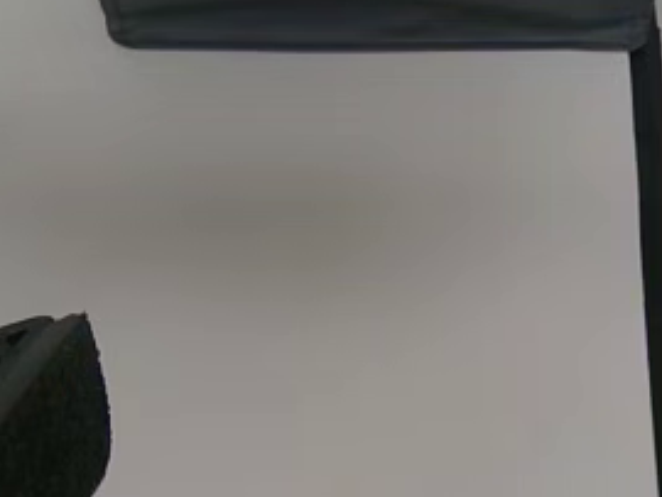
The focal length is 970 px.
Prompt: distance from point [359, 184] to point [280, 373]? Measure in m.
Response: about 0.107m

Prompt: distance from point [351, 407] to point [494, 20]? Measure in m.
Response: about 0.223m

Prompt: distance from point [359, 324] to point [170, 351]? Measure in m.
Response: about 0.089m

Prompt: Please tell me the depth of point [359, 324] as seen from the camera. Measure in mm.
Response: about 465mm

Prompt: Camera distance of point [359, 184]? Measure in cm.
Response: about 50.0cm

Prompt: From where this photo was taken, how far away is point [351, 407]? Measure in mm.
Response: about 446mm

